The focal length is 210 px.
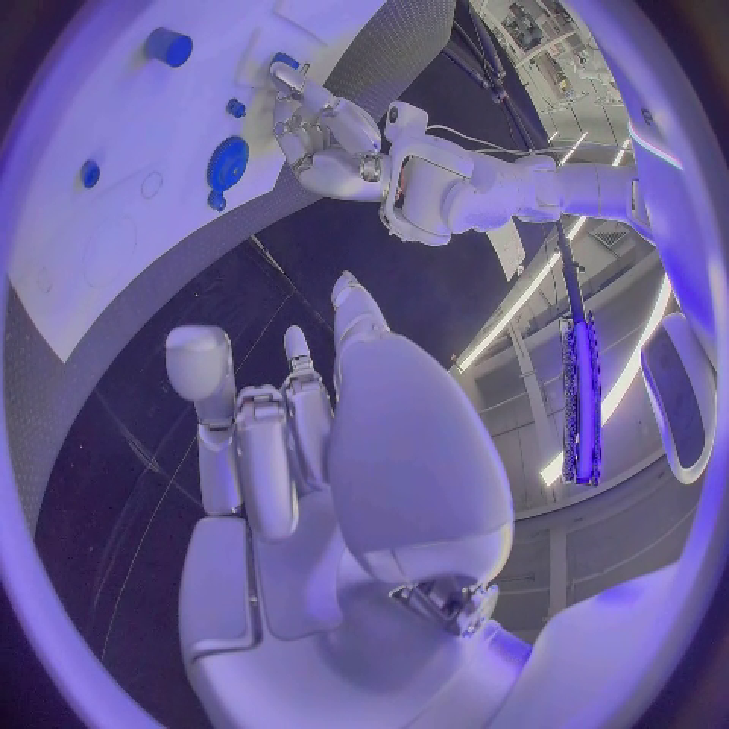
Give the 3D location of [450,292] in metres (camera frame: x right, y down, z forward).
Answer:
(0.519, -0.322, 1.053)

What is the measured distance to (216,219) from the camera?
24.0 centimetres

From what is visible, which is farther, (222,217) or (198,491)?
(198,491)

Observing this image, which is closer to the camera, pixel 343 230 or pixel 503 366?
pixel 343 230

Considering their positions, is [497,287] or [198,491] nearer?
[198,491]

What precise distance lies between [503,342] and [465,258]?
2.205 metres

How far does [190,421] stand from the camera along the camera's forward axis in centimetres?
59.1

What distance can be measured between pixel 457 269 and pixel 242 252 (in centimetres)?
111.8

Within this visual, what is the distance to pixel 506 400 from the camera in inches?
94.88

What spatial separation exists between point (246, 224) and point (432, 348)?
1085 mm

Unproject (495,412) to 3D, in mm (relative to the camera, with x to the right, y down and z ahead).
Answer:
(2002, 559, 2546)

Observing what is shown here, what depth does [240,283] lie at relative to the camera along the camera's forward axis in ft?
2.696

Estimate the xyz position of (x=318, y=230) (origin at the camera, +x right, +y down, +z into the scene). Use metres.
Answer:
(-0.198, -0.540, 0.936)

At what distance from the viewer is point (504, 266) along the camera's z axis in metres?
0.971

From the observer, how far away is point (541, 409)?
1.682 meters

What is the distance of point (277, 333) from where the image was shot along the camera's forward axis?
91.6 centimetres

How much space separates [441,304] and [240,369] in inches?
41.10

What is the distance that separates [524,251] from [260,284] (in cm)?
151.3

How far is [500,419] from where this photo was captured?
2.475m

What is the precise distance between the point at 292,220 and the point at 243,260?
290mm

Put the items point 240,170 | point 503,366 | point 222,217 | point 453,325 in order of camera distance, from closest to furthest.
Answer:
point 240,170 < point 222,217 < point 453,325 < point 503,366

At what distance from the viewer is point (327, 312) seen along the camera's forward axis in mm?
1099

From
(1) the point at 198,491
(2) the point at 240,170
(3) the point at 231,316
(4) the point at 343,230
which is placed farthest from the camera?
(4) the point at 343,230
